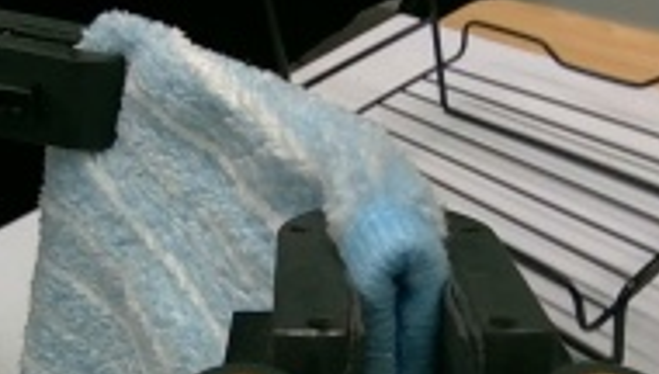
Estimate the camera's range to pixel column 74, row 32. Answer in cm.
18.6 centimetres
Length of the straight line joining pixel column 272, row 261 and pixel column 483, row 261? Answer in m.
0.053 metres
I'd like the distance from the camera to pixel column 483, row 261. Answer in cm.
9.3 centimetres
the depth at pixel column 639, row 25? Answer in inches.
63.7 inches
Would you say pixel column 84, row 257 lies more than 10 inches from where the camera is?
no
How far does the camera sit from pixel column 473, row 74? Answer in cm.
51.1 centimetres
